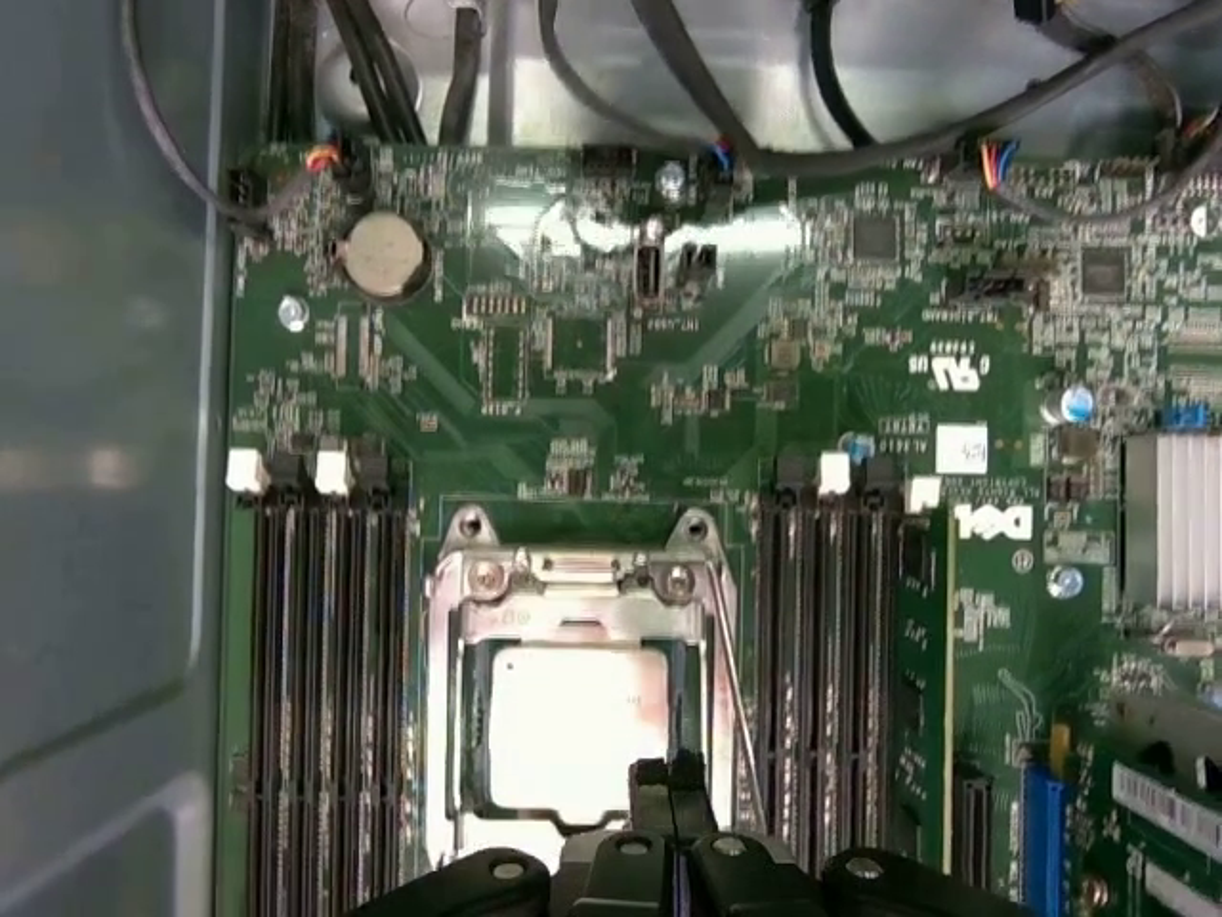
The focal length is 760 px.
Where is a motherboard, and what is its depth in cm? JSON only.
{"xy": [634, 453], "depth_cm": 18.9}
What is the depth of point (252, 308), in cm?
19.0
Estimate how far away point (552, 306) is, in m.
0.190
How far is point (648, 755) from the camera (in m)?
0.179
